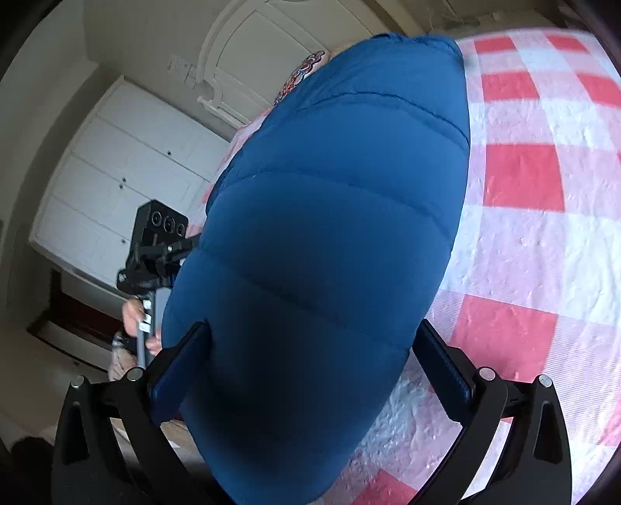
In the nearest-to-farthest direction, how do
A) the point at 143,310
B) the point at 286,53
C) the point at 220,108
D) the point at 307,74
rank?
the point at 143,310 < the point at 307,74 < the point at 286,53 < the point at 220,108

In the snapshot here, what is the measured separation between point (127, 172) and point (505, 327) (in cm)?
241.3

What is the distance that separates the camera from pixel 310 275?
91mm

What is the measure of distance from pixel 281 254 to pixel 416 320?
65mm

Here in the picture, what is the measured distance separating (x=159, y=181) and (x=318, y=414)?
2267 mm

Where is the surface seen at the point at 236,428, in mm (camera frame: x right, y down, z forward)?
(-36, 80, 87)

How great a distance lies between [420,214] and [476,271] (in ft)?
0.20

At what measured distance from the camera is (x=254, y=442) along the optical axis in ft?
0.28

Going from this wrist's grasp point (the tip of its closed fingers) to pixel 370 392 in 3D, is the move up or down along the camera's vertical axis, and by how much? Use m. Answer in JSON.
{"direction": "down", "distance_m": 0.023}

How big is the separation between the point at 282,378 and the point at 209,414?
0.05 metres

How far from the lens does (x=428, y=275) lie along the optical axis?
0.311 feet

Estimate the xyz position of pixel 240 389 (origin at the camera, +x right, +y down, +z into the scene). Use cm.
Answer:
(-3.1, 5.7, 9.0)

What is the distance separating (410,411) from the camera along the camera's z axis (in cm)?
11.3

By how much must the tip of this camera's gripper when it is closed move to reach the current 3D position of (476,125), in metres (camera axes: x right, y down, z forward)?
(0.132, -0.144, 0.010)

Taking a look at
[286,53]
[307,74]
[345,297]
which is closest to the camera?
[345,297]

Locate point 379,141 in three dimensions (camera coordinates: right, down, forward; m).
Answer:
(0.030, -0.052, 0.094)

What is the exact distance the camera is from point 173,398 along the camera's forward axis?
0.07 meters

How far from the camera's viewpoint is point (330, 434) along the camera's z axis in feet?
0.29

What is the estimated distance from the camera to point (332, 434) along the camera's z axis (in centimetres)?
8.7

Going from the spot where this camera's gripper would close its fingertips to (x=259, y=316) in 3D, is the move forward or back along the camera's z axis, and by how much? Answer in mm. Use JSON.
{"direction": "back", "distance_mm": 36}

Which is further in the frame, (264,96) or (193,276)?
(264,96)

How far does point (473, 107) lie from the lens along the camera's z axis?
14.3 cm

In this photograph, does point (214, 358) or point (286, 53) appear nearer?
point (214, 358)

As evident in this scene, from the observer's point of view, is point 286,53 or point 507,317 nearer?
point 507,317

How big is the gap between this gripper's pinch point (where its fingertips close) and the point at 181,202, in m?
2.20

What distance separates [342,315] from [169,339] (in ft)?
0.32

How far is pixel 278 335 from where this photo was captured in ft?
0.30
